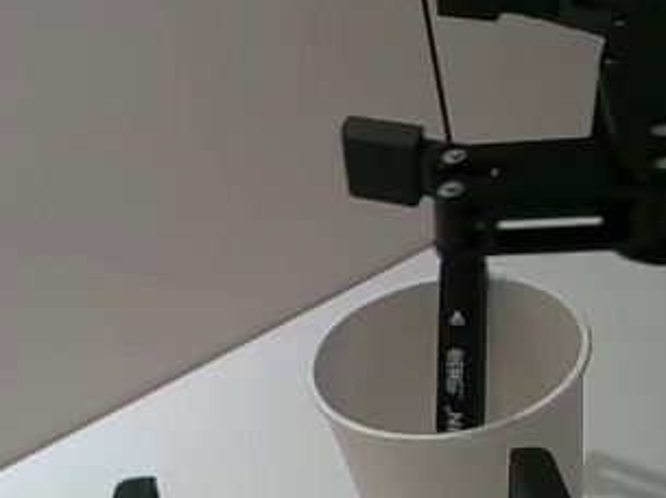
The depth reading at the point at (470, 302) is 0.294 meters.
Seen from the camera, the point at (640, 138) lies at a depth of 0.175 meters.
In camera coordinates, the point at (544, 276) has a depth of 0.520 meters.
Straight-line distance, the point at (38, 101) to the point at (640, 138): 0.318 meters.
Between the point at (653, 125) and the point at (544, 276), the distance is 0.349 meters.
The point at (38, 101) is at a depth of 0.412 meters.
